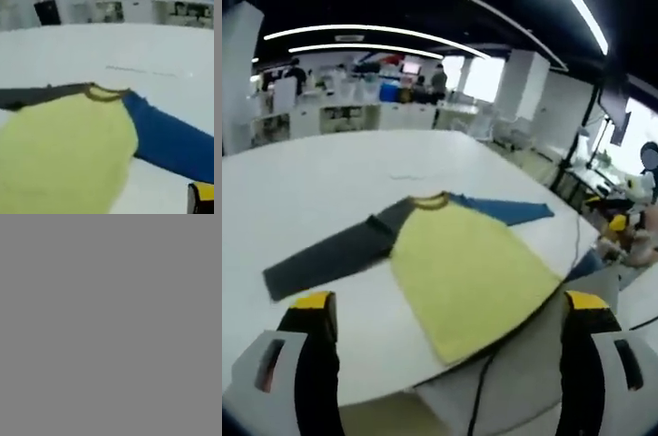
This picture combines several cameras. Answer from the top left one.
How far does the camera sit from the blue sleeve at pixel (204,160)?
33.7 cm

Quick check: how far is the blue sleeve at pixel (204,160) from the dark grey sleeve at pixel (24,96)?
53.7 cm

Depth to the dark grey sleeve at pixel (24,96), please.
60.2 cm

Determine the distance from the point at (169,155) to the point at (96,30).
97.0 cm

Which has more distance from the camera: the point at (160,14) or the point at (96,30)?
the point at (160,14)

